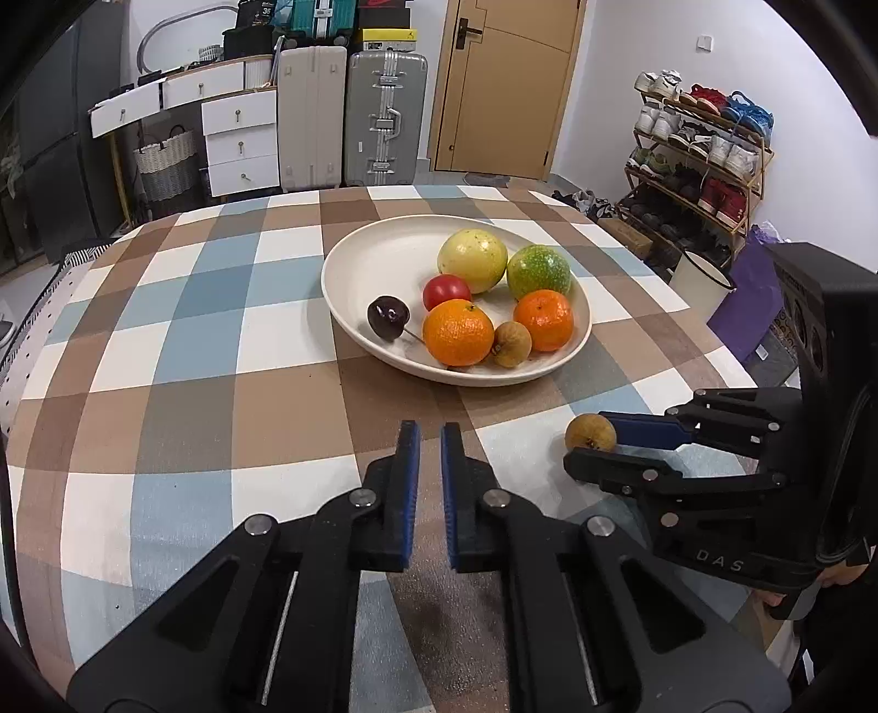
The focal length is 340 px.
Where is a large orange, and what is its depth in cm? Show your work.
Position in the image: (459, 333)
Endpoints: (433, 309), (482, 358)
Apparent size = √((482 − 433)² + (358 − 309)²) = 69 px
Physical size ≈ 4.3 cm
Distance from the camera = focal length × physical size ÷ apparent size = 340 × 4.3 ÷ 69 = 21.2 cm
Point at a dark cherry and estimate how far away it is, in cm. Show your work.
Position in the image: (388, 315)
Endpoints: (373, 301), (402, 330)
Apparent size = √((402 − 373)² + (330 − 301)²) = 41 px
Physical size ≈ 2.8 cm
Distance from the camera = focal length × physical size ÷ apparent size = 340 × 2.8 ÷ 41 = 23.2 cm
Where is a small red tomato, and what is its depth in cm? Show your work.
Position in the image: (443, 288)
Endpoints: (422, 296), (466, 285)
Apparent size = √((466 − 422)² + (296 − 285)²) = 45 px
Physical size ≈ 3.3 cm
Distance from the camera = focal length × physical size ÷ apparent size = 340 × 3.3 ÷ 45 = 24.9 cm
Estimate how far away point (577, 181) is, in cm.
216.0
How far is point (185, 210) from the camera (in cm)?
139.1
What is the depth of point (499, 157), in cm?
214.6
